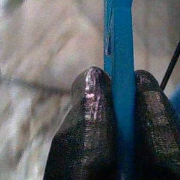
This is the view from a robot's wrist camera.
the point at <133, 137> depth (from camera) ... 0.07 m
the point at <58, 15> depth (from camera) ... 1.02 m
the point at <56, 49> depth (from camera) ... 0.95 m
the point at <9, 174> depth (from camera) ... 0.74 m
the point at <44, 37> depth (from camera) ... 0.97 m
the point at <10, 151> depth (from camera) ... 0.77 m
